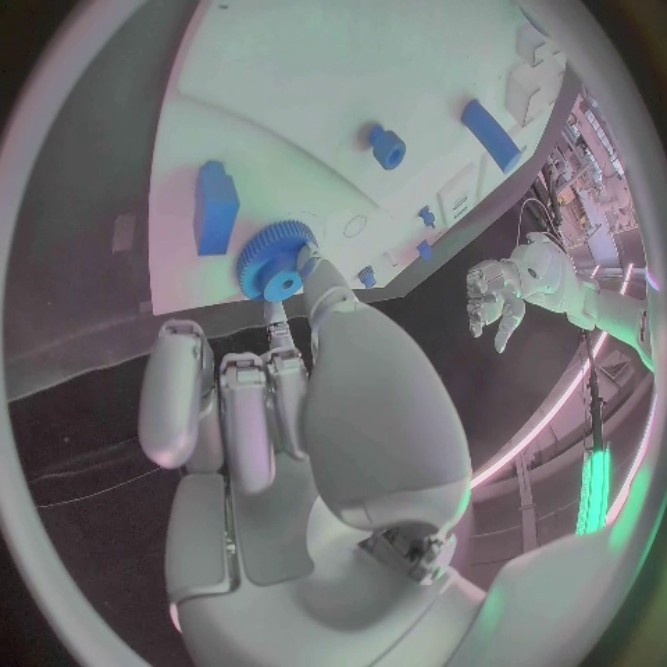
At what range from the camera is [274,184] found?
8.0cm

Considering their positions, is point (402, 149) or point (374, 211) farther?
point (374, 211)

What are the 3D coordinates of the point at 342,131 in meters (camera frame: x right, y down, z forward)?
(0.006, -0.067, 0.061)

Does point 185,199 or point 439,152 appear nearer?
point 185,199

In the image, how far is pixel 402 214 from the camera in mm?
170

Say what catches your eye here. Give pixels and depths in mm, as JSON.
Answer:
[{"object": "gear", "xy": [274, 266], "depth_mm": 112}, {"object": "blue block", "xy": [216, 207], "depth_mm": 50}]

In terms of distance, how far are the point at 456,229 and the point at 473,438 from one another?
105.1cm

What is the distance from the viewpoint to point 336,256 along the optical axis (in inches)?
6.99

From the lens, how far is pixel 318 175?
0.292 ft

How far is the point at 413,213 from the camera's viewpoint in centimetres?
17.7

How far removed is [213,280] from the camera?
4.38 inches

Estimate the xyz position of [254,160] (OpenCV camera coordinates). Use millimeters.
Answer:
(-31, -60, 64)

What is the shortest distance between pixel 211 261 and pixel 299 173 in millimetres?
66

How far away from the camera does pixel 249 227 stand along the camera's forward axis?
94 millimetres

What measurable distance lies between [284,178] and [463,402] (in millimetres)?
1184

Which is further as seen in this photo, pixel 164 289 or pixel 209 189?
pixel 164 289

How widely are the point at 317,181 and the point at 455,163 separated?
0.472 ft

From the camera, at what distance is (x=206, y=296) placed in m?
0.120
